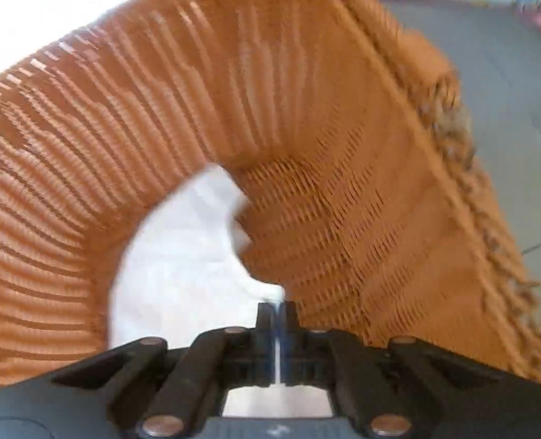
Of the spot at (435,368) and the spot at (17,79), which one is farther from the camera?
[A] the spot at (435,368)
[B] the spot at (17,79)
[B]

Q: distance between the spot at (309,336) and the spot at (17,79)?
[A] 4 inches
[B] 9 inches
[B]

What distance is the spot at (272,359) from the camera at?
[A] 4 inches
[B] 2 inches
[A]

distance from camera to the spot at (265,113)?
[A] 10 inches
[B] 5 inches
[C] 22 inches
[A]

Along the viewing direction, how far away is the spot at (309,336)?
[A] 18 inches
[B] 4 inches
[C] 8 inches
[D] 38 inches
[B]

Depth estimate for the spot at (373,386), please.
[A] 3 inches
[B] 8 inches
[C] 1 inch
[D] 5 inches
[A]

